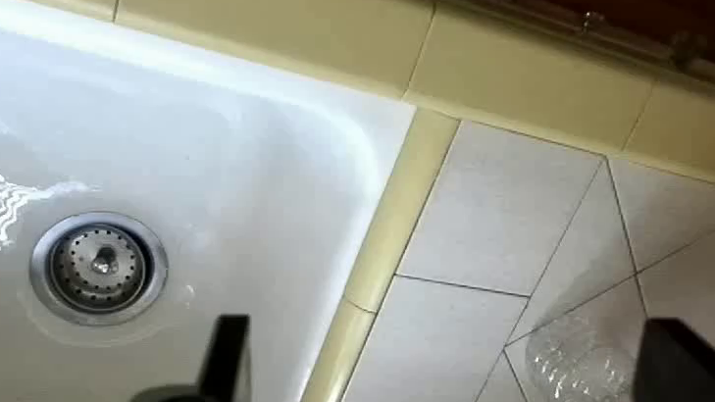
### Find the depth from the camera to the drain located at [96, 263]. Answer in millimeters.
About 613 millimeters

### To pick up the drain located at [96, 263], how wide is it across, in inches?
About 4.4 inches

